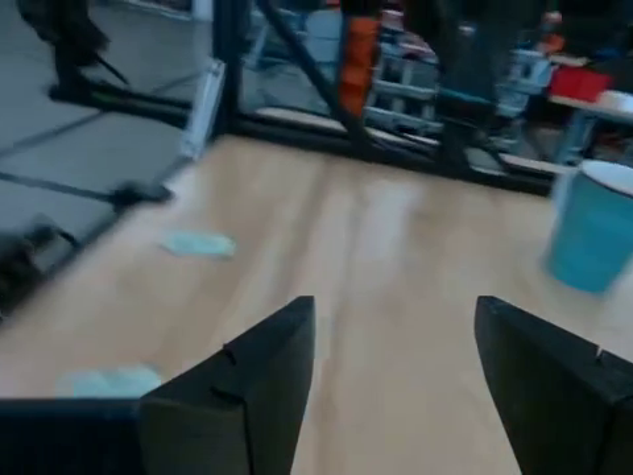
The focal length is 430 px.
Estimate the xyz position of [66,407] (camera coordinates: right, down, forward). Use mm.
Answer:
(-21, 14, 37)

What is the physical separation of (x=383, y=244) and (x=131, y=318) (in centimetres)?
25.1

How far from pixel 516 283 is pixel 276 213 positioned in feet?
0.881

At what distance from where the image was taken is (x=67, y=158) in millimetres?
2417

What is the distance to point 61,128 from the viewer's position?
271.8cm

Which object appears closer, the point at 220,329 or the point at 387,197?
the point at 220,329

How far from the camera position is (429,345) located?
334 mm

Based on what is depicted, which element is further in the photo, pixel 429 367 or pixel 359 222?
pixel 359 222

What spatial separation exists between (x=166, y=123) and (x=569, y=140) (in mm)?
2310

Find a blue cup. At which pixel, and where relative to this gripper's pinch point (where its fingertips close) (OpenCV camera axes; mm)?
(608,226), offset (258, -30, 273)

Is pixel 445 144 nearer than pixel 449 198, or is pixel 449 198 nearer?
pixel 449 198

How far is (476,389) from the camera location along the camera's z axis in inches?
11.82

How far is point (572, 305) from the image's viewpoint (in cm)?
40.4

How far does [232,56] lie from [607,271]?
0.540m

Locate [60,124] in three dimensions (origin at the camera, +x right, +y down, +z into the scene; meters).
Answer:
(-1.583, -0.700, 2.773)

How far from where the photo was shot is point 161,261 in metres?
0.384

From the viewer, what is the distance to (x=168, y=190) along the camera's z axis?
19.18 inches

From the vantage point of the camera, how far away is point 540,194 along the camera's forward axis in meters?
0.635
